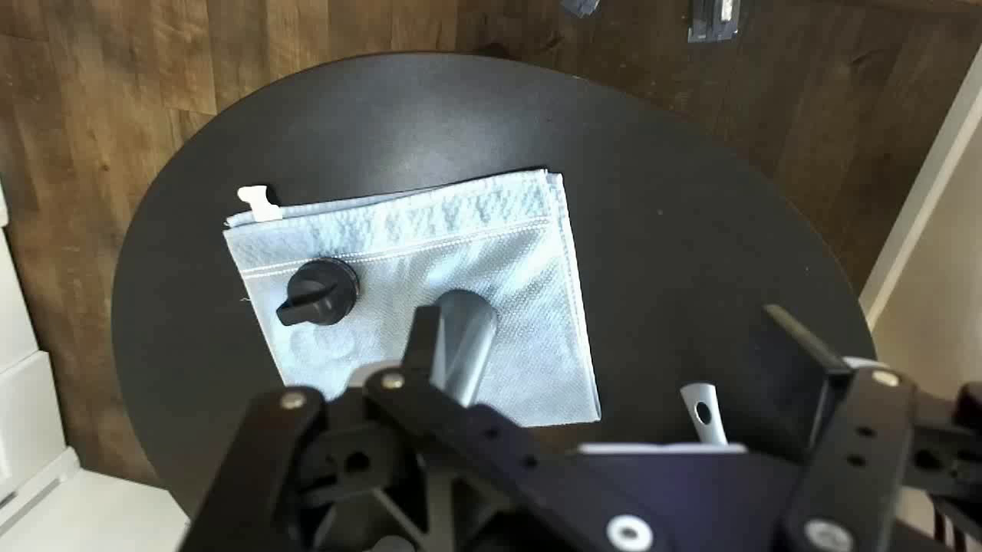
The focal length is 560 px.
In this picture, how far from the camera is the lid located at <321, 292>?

~22.8in

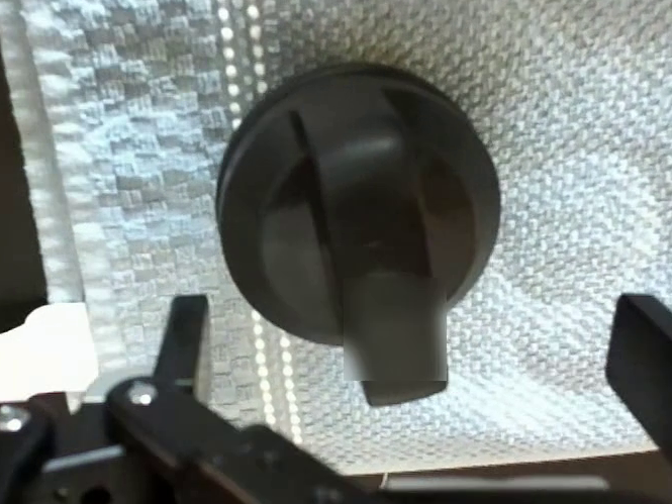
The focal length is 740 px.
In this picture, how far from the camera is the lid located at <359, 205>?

~6.7in

